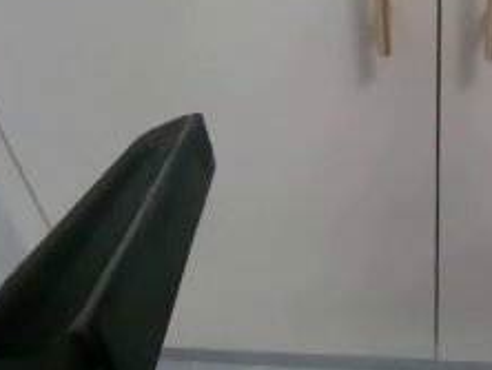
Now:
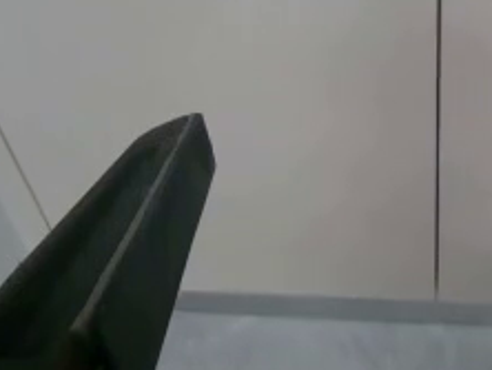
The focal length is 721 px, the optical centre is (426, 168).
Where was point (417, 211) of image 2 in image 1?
[419, 284]
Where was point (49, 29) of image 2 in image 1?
[91, 137]
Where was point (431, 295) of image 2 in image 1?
[430, 352]
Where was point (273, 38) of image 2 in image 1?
[291, 146]
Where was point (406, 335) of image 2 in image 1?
out of view
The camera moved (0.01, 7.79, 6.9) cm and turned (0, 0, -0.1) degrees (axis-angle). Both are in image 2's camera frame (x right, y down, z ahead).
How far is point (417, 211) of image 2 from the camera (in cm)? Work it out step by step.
In image 1: (419, 284)
Lens distortion: small
With the camera's turn undone = (419, 284) rotated by (0, 0, 0.1) degrees = (419, 284)
Disparity in y = 284 - 211 = 73 px
Pixels from centre = 284 - 168 = 116 px
Depth = (focal length × move down - pixels from centre × move ahead) / disparity = (721 × 7.79 - 116 × 6.9) / 73 = (5616.59 - 800.4) / 73 = 4816.19 / 73 = 66.0 cm
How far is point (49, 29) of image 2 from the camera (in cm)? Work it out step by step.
In image 1: (91, 137)
Lens distortion: small
With the camera's turn undone = (91, 137) rotated by (0, 0, 0.1) degrees = (91, 136)
Disparity in y = 136 - 29 = 107 px
Pixels from centre = 136 - 168 = -32 px
Depth = (focal length × move down - pixels from centre × move ahead) / disparity = (721 × 7.79 - (-32) × 6.9) / 107 = (5616.59 - (-220.8)) / 107 = 5837.39 / 107 = 54.6 cm
